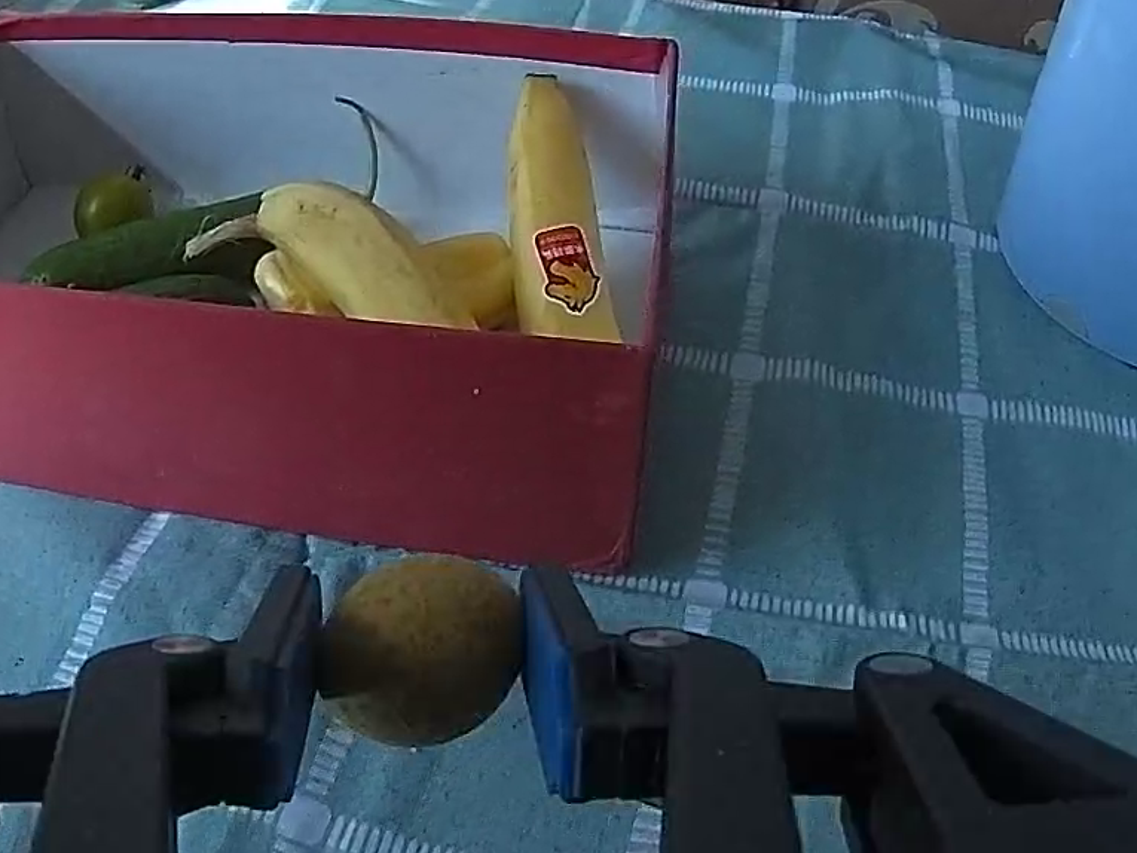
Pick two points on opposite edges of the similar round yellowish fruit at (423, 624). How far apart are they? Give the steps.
True size ≈ 2.4 cm
Edge pixels: (418, 748), (426, 557)
Size in pixels = √((426 - 418)² + (748 - 557)²) = 191 px
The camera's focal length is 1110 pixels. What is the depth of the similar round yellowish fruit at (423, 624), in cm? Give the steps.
Distance from the camera = focal length · true size / size in pixels = 1110 · 2.4 / 191 = 13.9 cm
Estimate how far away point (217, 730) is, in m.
0.090
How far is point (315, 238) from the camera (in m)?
0.391
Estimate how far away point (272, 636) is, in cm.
10.9
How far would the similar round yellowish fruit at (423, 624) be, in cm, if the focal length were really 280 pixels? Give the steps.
Distance from the camera = focal length · true size / size in pixels = 280 · 2.4 / 191 = 3.5 cm
